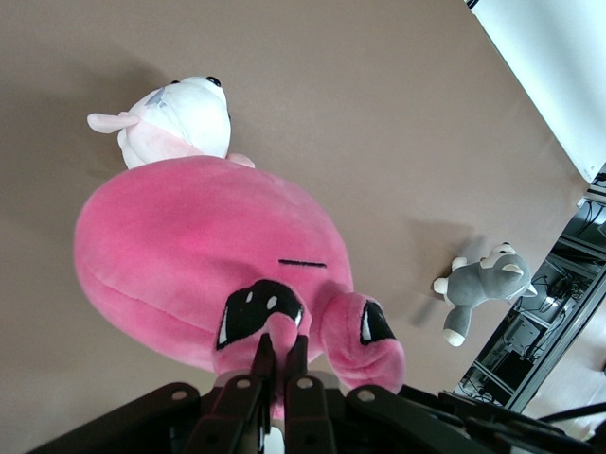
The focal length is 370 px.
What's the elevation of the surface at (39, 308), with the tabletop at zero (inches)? about 0.0 in
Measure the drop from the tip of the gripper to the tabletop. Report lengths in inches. about 16.5 in
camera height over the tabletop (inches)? about 21.0 in
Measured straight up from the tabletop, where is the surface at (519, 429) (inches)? about 17.9 in
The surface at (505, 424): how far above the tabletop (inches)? about 17.7 in
